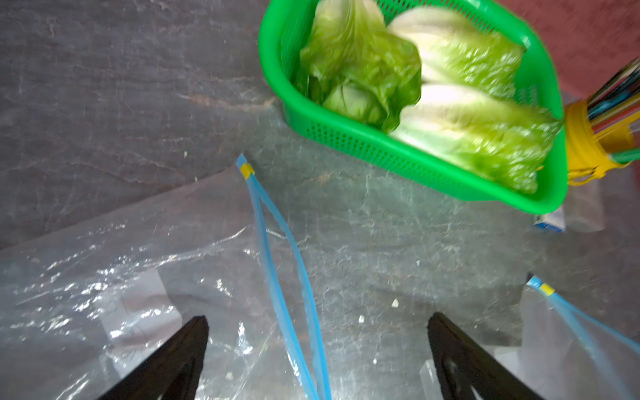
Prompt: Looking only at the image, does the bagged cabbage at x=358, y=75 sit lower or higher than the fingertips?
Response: higher

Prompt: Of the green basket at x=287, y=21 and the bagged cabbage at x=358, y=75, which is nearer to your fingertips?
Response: the bagged cabbage

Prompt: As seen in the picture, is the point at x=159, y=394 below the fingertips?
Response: yes

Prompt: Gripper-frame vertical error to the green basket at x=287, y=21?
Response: up 13.2 cm

